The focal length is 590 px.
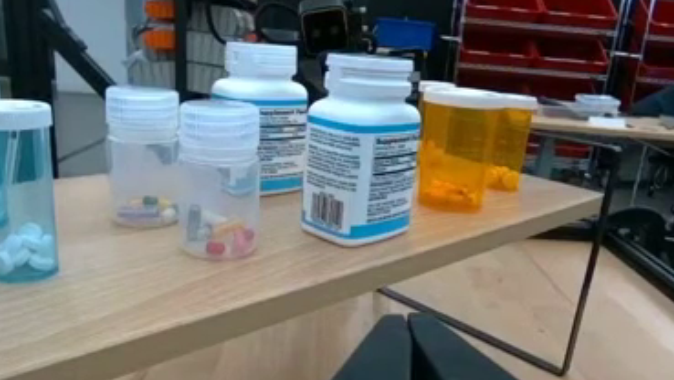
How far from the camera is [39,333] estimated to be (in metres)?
0.171

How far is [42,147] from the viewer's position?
20.2cm

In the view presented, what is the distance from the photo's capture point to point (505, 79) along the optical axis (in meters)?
4.390

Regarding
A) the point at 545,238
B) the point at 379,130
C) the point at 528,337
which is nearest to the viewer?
the point at 379,130

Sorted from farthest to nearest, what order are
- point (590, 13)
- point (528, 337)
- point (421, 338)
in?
point (590, 13) → point (528, 337) → point (421, 338)

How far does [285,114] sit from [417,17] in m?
4.359

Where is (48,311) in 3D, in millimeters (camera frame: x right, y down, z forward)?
(-92, 39, 185)

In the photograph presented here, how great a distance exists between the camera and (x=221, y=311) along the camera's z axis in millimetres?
193

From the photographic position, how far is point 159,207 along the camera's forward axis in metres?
0.286

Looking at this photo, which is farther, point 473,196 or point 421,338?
point 473,196

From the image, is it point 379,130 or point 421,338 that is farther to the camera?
point 379,130

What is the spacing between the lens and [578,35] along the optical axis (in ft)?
14.142

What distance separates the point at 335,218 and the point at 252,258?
4.3 centimetres

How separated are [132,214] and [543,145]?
2857 mm

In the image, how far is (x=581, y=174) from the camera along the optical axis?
14.943ft

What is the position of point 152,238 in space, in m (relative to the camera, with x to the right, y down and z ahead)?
(-0.080, 0.021, 0.255)

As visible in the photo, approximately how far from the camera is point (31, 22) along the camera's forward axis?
676 mm

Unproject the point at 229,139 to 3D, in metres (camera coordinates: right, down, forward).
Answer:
(-0.039, -0.018, 0.216)

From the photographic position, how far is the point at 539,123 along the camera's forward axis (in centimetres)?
258.1

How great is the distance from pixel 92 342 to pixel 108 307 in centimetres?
2.2

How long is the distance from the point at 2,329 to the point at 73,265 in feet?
0.166

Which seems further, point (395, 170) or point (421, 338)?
point (395, 170)

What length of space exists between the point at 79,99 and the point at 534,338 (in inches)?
206.58
